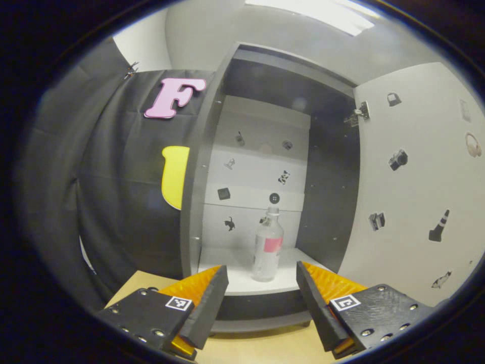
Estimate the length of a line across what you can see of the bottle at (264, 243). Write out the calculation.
Real span: about 5.6 cm
Edges: (255, 242), (281, 246)
Apparent span = sqrt((281 - 255)^2 + (246 - 242)^2) = 26 px
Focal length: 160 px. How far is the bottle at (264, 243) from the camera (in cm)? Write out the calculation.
Distance = focal length * real span / apparent span = 160 * 5.6 / 26 = 34.5 cm
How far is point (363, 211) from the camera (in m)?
0.318
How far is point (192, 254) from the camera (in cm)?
25.5
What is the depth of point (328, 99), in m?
0.429
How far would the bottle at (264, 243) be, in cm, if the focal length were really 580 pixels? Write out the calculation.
Distance = focal length * real span / apparent span = 580 * 5.6 / 26 = 124.9 cm
